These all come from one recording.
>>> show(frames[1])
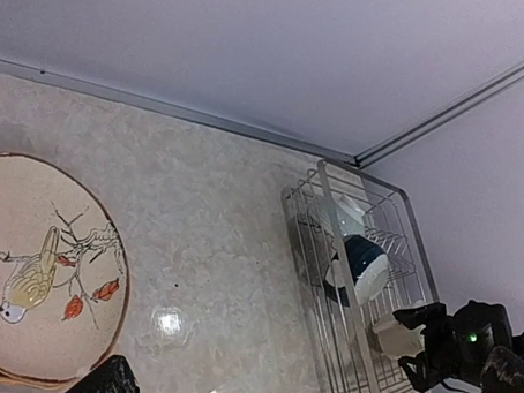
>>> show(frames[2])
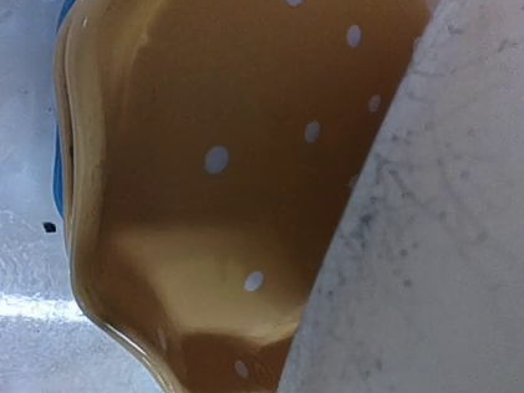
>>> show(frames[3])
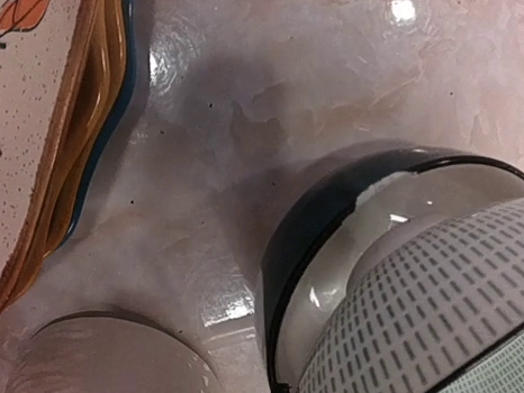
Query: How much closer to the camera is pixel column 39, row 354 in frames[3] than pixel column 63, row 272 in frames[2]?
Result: 0.020m
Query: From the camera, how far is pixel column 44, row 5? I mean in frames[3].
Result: 0.077m
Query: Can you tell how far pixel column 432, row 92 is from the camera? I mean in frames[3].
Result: 0.156m
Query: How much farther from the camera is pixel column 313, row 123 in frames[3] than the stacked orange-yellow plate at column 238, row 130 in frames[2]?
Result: 0.045m
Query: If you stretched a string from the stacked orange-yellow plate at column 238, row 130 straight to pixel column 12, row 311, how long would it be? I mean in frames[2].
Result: 0.114m
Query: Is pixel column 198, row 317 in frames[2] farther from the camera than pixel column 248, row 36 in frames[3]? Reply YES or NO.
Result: NO
